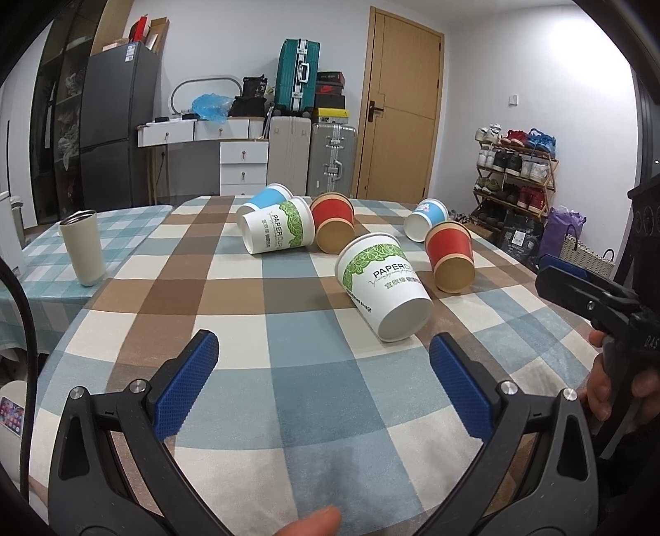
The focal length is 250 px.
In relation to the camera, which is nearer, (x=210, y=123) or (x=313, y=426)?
(x=313, y=426)

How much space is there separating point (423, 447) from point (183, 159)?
2739 mm

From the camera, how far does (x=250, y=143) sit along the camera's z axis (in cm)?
172.5

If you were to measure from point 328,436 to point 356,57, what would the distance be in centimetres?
311.6

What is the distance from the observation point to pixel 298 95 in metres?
1.665

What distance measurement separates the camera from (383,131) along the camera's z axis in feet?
8.349

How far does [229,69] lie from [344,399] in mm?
2712

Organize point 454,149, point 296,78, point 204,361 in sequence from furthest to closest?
point 454,149 > point 296,78 > point 204,361

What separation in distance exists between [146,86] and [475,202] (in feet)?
11.631

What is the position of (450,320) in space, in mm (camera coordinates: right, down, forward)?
(148, 68, 266)

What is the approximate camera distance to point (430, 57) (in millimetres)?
2283

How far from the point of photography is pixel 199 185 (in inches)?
89.24

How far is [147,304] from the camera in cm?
23.3

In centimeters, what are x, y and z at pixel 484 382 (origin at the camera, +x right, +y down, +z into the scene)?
(5.4, 4.1, 6.6)

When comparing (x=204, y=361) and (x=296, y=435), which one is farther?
(x=296, y=435)

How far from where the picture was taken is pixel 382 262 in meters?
0.234

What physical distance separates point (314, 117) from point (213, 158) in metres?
1.066

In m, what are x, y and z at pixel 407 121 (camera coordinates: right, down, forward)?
(0.994, -1.676, 2.575)

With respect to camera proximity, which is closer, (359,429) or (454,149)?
(359,429)

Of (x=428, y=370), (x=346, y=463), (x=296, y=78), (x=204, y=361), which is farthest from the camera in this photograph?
(x=296, y=78)

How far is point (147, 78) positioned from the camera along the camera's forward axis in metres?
1.462

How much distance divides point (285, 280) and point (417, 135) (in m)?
3.069

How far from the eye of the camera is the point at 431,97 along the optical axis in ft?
8.256
